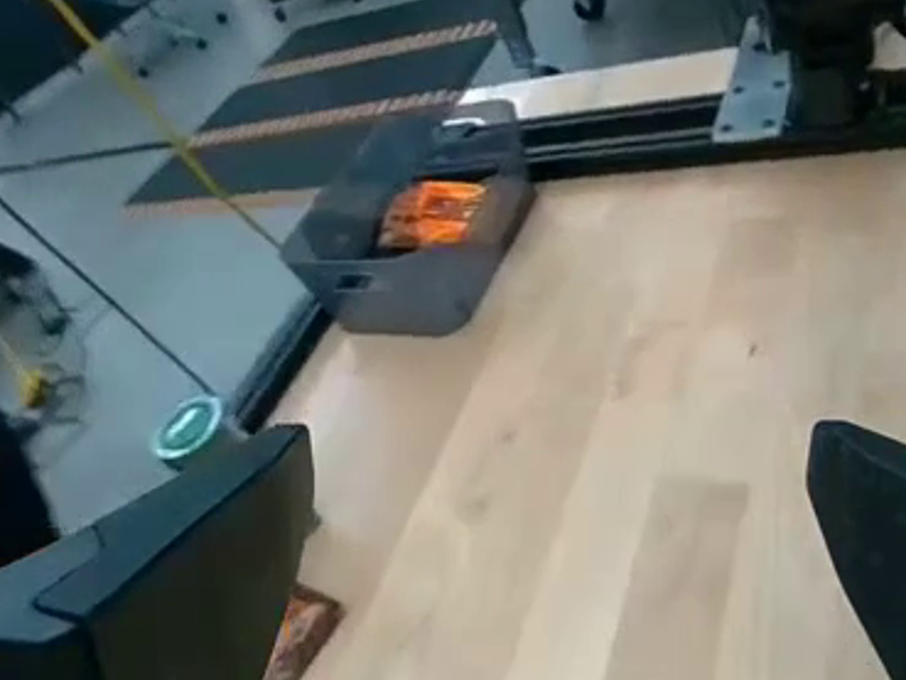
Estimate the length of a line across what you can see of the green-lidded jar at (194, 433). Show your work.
Actual span: about 4.2 cm
Opposite edges: (159, 460), (224, 412)
Span in pixels = sqrt((224 - 159)^2 + (460 - 412)^2) = 81 px
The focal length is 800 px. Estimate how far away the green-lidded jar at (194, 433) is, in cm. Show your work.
Depth = focal length * actual span / span in pixels = 800 * 4.2 / 81 = 41.5 cm
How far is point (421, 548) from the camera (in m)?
0.457
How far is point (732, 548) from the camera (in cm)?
38.6
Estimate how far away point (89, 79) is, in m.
5.144
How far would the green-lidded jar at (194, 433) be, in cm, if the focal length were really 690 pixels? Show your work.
Depth = focal length * actual span / span in pixels = 690 * 4.2 / 81 = 35.8 cm
